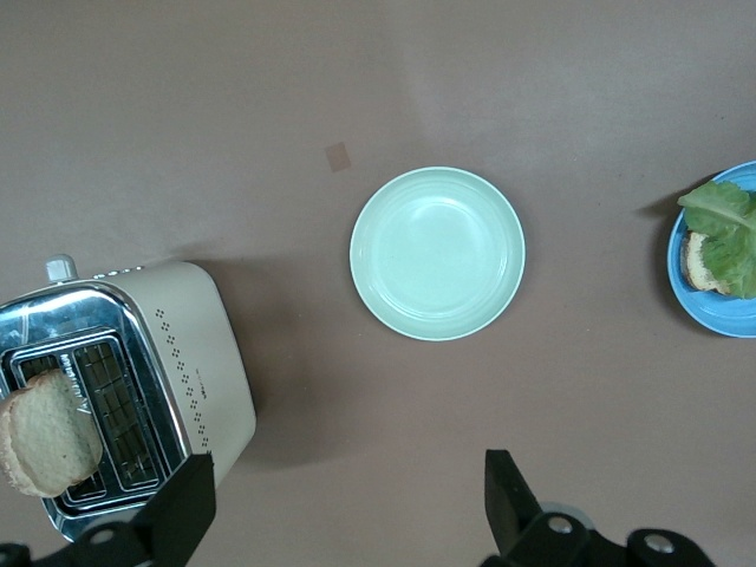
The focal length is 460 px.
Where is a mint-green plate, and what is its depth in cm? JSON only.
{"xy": [437, 253], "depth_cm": 53.8}
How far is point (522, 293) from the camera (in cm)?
54.8
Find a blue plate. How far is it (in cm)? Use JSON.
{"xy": [728, 315], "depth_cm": 52.8}
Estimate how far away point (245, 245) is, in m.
0.556
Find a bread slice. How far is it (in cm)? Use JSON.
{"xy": [51, 445], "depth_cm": 39.1}
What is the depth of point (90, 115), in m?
0.540
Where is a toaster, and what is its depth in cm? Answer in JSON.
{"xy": [139, 337], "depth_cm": 39.1}
